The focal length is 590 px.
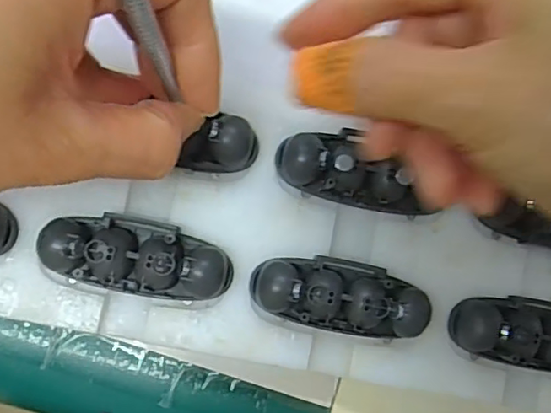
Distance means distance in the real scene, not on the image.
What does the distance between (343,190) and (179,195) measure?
58 millimetres

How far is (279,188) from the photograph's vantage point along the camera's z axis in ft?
0.695

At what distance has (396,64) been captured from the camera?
0.145m

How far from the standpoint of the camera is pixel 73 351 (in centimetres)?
22.0

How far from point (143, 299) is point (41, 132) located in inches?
3.34

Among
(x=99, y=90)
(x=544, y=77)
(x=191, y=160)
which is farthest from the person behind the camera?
(x=191, y=160)

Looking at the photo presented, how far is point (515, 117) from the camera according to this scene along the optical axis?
0.125 metres

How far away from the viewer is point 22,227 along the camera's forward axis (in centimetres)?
20.6

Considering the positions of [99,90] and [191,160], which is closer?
[99,90]

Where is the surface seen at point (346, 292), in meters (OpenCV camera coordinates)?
(0.025, 0.030, 0.201)

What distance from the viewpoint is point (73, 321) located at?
7.89 inches

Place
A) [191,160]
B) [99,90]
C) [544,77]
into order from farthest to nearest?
[191,160], [99,90], [544,77]

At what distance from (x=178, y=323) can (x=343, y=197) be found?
7.3 cm

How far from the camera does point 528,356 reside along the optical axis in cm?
19.9

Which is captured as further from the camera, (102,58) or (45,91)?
(102,58)

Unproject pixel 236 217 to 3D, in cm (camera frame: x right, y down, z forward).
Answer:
(-1.4, 0.5, 21.0)

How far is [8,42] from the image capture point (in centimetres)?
12.0

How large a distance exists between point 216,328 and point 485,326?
94 millimetres

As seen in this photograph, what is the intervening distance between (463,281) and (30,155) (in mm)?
151

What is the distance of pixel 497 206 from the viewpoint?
154mm

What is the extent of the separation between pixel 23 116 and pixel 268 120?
0.098m

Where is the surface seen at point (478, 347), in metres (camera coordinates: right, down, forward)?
(0.072, 0.050, 0.200)

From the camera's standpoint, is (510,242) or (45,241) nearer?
(45,241)
